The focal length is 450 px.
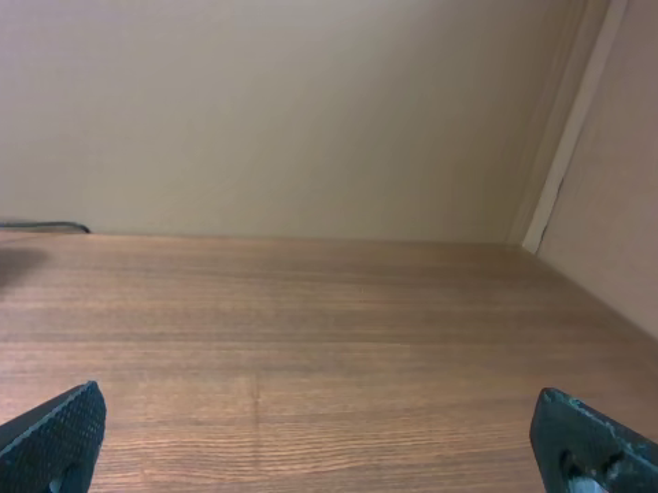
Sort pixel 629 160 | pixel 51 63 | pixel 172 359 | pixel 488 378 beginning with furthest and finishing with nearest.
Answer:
pixel 629 160, pixel 51 63, pixel 488 378, pixel 172 359

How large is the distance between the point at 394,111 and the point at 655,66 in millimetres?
332

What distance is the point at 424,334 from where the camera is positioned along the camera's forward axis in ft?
1.545

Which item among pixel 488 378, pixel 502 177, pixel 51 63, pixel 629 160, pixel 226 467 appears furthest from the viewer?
pixel 502 177

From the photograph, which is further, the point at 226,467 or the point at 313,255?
the point at 313,255

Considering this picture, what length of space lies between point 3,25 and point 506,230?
2.404 ft

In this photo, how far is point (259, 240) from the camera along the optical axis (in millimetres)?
625

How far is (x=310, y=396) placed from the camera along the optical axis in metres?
0.364

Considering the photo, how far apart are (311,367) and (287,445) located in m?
0.088

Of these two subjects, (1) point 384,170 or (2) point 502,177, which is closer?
(1) point 384,170

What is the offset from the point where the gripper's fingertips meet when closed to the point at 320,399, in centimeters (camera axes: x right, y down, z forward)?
(-0.5, 9.0, 26.7)

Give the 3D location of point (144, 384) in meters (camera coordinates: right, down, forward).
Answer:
(-0.147, 0.110, 0.350)

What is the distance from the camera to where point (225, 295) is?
0.485 meters

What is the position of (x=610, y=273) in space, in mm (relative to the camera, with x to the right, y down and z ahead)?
(386, 37, 615)

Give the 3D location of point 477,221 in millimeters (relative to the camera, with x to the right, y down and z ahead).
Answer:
(239, -41, 720)

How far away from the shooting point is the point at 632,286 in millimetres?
583

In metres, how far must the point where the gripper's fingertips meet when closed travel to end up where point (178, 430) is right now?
0.261

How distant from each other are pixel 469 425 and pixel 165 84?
488 millimetres

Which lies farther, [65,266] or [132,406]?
[65,266]

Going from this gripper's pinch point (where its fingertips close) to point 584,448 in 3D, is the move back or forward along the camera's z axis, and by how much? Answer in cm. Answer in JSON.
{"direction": "back", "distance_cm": 1.8}

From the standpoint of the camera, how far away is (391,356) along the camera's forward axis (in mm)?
428

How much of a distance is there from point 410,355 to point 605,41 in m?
0.543

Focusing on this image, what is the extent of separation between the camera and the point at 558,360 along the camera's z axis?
0.464 metres

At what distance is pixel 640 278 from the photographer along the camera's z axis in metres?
0.573

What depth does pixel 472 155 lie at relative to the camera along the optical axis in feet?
2.191

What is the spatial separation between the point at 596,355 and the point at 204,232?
500 millimetres

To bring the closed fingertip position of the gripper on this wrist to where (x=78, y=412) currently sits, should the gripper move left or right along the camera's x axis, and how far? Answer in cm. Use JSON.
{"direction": "left", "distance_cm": 4.6}
